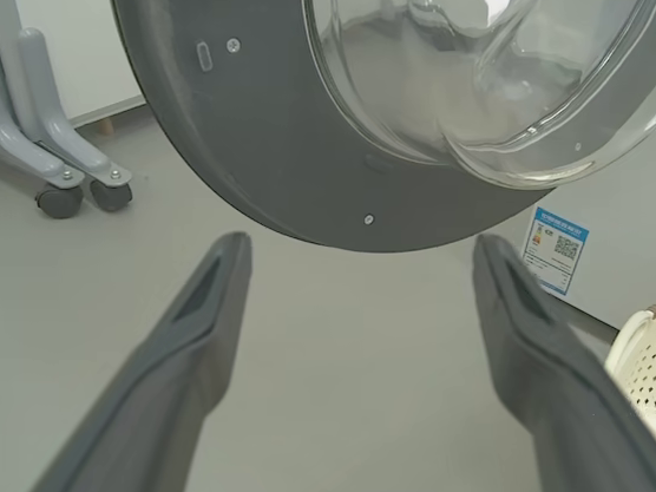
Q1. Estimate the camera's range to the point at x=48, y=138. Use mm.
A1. 938

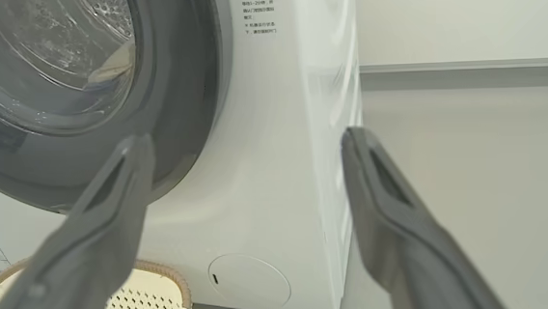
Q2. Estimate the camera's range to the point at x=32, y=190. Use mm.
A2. 562

